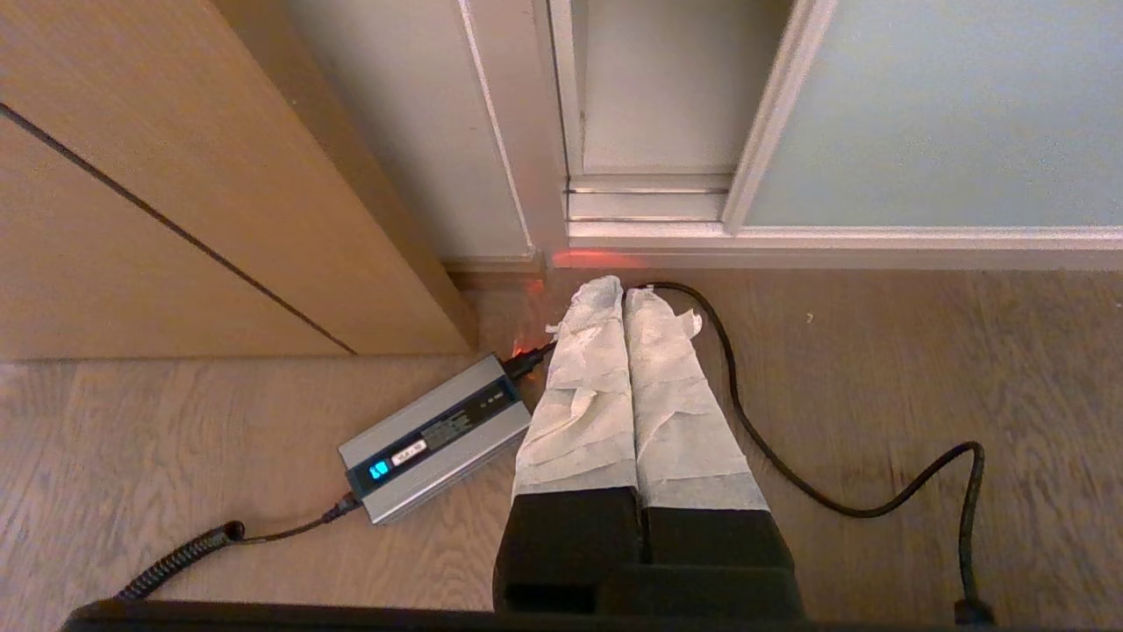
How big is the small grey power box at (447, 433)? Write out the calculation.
True size ≈ 22.0 cm
Edges: (353, 491), (517, 391)
Size in the image = √((517 − 353)² + (491 − 391)²) = 192 px
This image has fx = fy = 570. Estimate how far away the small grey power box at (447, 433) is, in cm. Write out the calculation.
Depth = focal length × true size / size in the image = 570 × 22.0 / 192 = 65.3 cm
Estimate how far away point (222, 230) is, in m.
0.448
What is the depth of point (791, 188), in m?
0.637
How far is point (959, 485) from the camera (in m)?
0.666
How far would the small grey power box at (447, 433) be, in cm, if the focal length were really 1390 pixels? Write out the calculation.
Depth = focal length × true size / size in the image = 1390 × 22.0 / 192 = 159.3 cm
